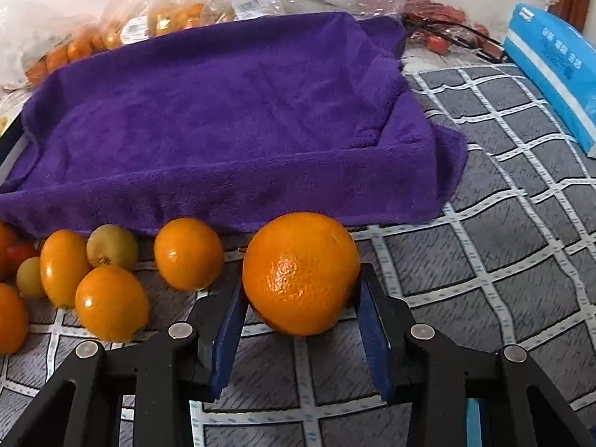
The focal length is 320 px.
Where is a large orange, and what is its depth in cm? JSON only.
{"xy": [301, 272], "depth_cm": 8.9}
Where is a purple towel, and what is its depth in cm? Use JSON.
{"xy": [218, 128], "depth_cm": 20.6}
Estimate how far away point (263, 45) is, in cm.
27.5
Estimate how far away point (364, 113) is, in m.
0.195
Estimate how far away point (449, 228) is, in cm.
14.4
